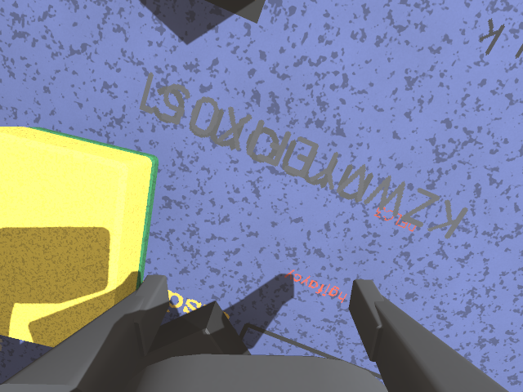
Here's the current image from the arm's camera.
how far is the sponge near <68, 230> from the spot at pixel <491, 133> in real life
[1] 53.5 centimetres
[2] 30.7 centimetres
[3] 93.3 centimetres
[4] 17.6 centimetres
4

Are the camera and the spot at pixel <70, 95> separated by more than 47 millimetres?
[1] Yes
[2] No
1

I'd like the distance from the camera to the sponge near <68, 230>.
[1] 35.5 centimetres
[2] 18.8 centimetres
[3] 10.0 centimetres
3

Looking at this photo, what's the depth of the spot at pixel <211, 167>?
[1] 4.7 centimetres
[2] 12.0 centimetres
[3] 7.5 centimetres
2

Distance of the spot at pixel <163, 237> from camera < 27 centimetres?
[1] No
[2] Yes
2

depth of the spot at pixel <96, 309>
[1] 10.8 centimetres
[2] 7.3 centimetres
1

